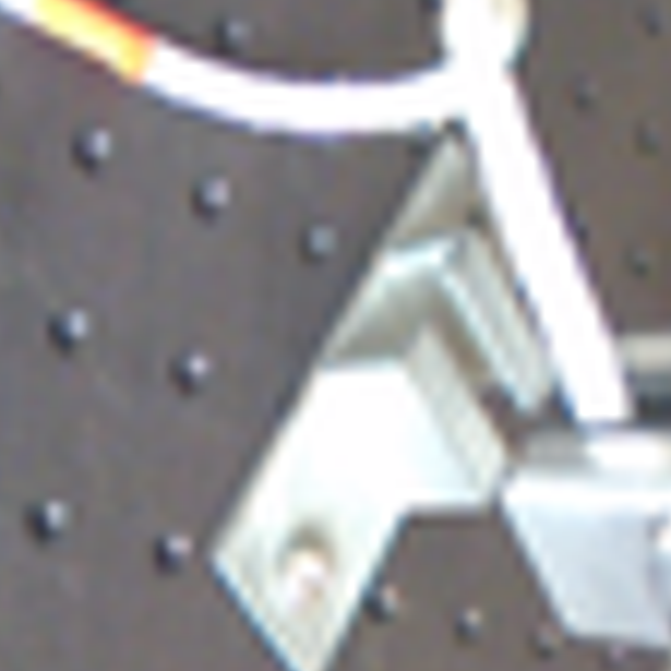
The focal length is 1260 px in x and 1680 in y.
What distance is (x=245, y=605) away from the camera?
0.231 m

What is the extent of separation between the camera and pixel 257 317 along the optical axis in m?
0.238

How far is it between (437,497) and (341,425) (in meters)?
0.021

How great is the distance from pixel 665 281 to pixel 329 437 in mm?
116

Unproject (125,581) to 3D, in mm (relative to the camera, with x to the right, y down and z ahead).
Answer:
(-37, 32, 216)

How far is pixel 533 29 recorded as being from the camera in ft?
0.954

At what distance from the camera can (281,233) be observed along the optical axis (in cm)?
24.2

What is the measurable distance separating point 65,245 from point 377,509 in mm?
75

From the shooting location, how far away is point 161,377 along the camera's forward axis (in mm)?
224

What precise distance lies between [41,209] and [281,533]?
64 mm

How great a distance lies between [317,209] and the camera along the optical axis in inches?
9.77

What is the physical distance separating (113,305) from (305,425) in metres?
0.042

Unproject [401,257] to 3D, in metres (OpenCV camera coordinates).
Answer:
(0.013, -0.012, 0.250)

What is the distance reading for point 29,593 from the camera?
0.205m

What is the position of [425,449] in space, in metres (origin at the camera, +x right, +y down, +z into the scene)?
(0.017, 0.016, 0.234)

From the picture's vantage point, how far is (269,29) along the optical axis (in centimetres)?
24.4

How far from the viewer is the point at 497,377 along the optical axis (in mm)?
266

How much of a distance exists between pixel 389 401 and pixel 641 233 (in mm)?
109
